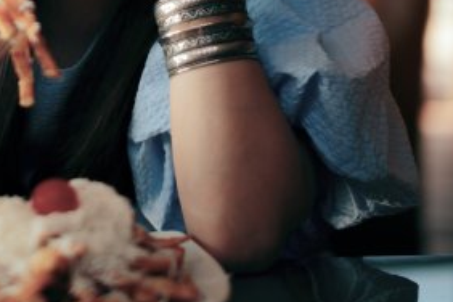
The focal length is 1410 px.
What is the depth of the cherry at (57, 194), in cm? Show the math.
Edges: (29, 198), (78, 198)
Actual size ~ 3.4 cm
Size in pixels = 78 - 29 = 49 px
Depth = focal length * actual size / size in pixels = 1410 * 3.4 / 49 = 97.8 cm
